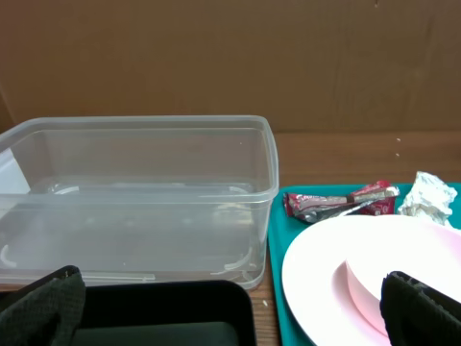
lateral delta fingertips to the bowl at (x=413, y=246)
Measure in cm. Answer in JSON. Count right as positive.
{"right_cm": 17.2}
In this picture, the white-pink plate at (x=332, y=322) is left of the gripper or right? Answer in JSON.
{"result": "right"}
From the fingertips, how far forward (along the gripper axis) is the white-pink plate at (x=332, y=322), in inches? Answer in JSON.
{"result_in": 4.0}
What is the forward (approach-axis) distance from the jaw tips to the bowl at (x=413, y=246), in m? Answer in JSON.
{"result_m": 0.165}
